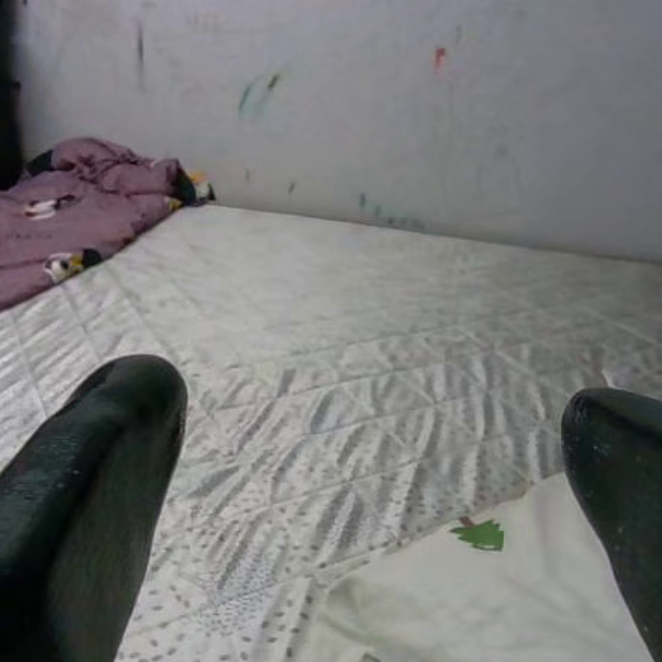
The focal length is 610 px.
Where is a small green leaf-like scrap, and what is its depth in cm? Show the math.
Location: (483, 536)
Opposite edges: (459, 536), (504, 536)
Size in the image = 504 - 459 = 45 px
True size ≈ 3.5 cm
Depth = focal length · true size / size in the image = 610 · 3.5 / 45 = 47.4 cm
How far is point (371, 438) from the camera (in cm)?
77.2
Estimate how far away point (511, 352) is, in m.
0.985
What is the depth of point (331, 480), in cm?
69.9
